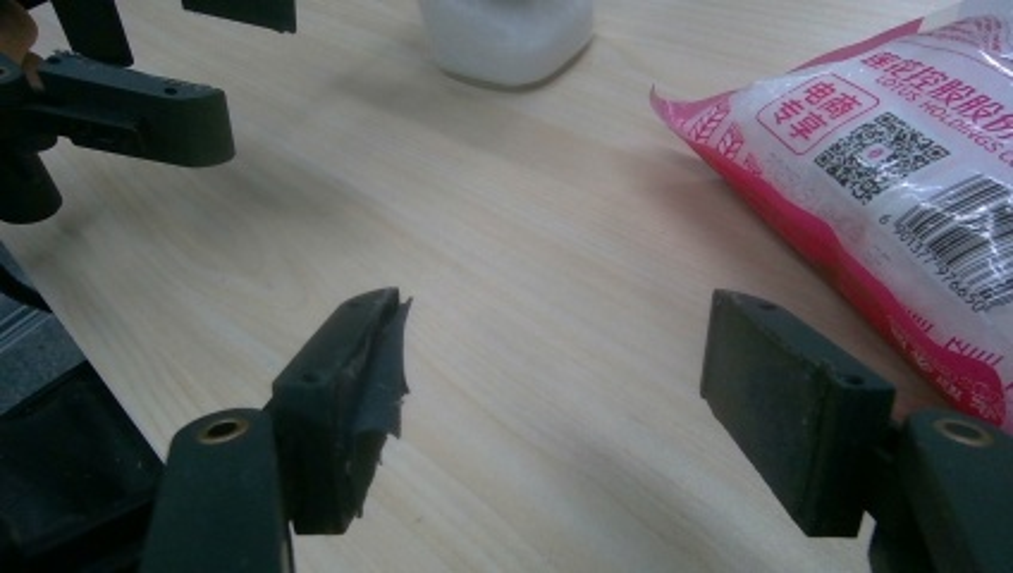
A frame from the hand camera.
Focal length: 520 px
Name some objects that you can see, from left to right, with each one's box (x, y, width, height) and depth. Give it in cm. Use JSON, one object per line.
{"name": "white plastic container", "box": [418, 0, 175, 88], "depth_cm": 23.1}
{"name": "pink plastic package", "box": [652, 0, 361, 432], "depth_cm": 13.0}

